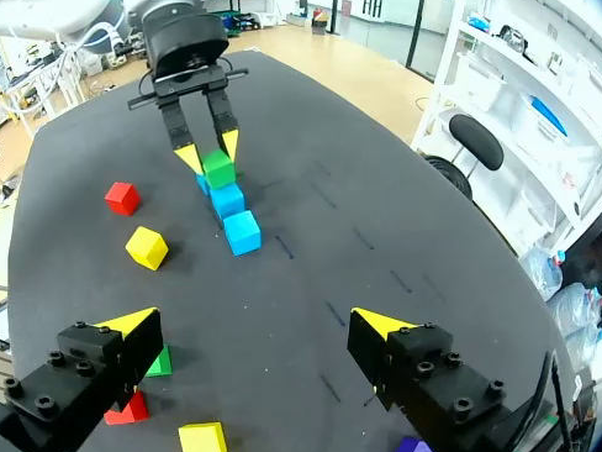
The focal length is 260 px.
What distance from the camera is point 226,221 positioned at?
25.3 cm

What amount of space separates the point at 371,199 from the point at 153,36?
308 millimetres

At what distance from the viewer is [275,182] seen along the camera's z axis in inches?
13.12

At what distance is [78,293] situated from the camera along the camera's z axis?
8.12 inches

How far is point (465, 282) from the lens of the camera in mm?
274

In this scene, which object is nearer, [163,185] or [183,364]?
[183,364]

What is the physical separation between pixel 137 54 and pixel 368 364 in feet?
13.01

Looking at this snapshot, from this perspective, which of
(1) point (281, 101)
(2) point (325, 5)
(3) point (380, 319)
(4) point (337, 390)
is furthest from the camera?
(2) point (325, 5)

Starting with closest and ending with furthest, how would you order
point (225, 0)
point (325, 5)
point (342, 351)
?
point (342, 351) → point (225, 0) → point (325, 5)

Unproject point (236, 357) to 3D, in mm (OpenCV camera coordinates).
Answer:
(-54, 118, 206)

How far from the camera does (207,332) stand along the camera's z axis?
21.5 centimetres

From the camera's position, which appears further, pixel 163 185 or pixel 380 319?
pixel 163 185

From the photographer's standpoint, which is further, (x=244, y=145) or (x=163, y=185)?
(x=244, y=145)

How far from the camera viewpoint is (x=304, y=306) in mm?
242

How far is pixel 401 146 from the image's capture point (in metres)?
0.41

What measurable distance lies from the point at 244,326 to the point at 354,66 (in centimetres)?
316.2

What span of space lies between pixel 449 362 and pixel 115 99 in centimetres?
70.2

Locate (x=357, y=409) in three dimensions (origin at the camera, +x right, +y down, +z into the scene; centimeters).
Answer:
(5.6, 16.2, 18.8)

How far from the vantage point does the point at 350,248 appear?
0.29m

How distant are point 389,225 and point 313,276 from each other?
119mm

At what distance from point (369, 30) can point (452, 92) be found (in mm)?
3083

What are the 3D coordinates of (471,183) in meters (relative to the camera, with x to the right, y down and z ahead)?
(0.893, -0.210, 1.127)

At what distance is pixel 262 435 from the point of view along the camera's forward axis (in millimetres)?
166
